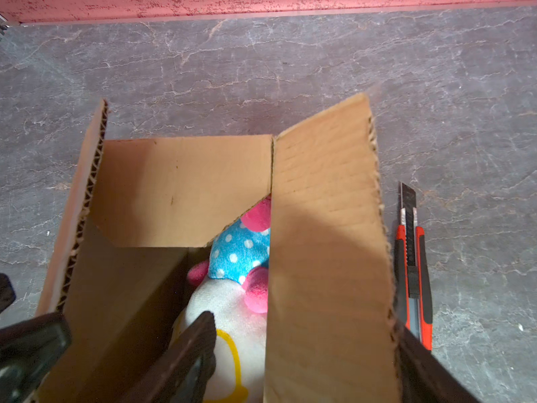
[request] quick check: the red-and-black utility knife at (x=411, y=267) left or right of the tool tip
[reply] Right
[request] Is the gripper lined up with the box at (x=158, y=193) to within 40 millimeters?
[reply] No
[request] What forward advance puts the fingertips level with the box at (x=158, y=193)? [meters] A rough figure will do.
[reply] Around 0.06 meters
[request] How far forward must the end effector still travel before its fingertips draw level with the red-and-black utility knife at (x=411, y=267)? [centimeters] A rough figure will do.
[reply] Around 13 centimeters
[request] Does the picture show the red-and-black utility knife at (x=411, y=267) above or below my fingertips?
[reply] Above
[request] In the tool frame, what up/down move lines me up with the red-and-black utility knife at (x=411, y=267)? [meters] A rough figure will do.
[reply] Down: 0.09 meters
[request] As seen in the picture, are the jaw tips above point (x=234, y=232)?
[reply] No
